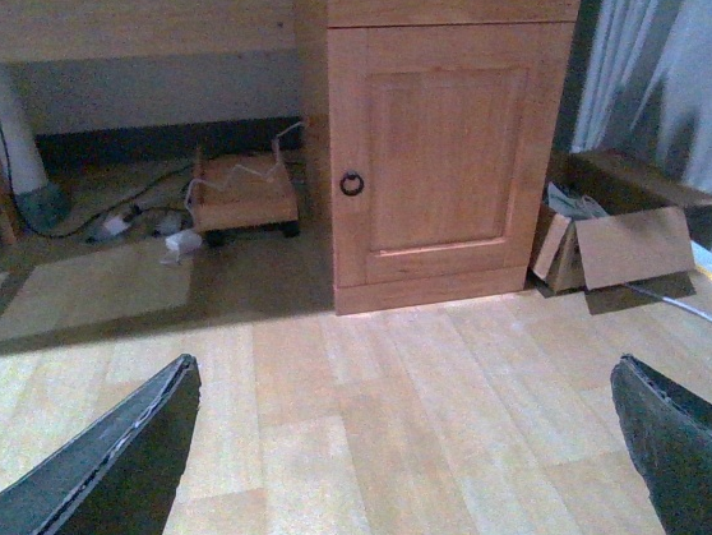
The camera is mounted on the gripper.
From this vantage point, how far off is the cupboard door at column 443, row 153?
~865 mm
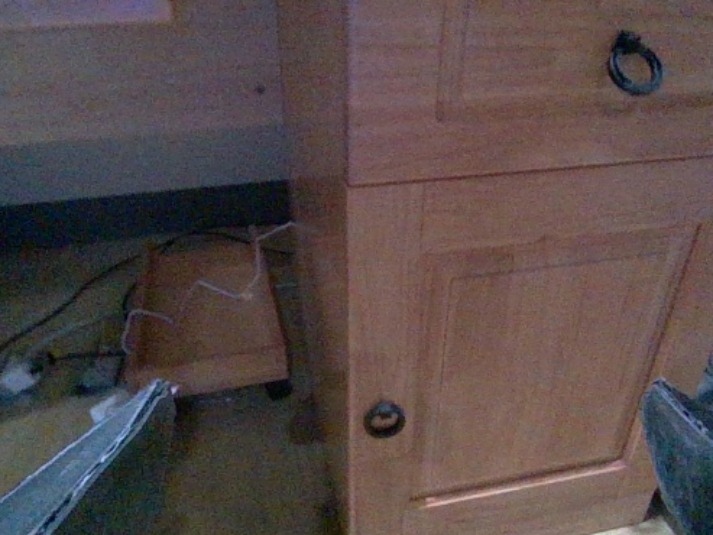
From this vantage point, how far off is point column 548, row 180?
~446 mm
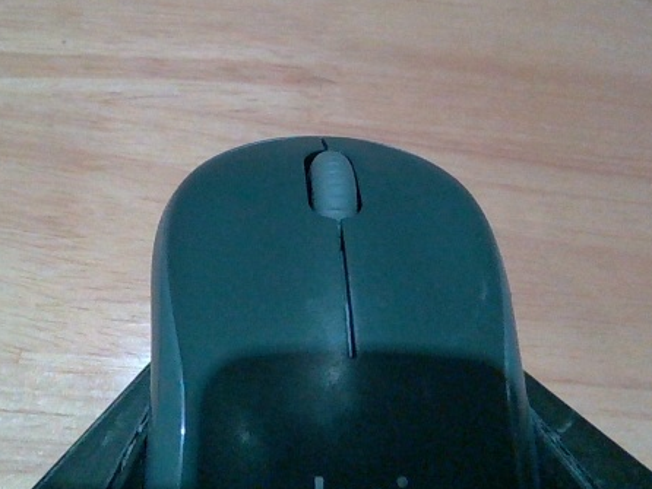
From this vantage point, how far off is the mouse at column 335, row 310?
~80 mm
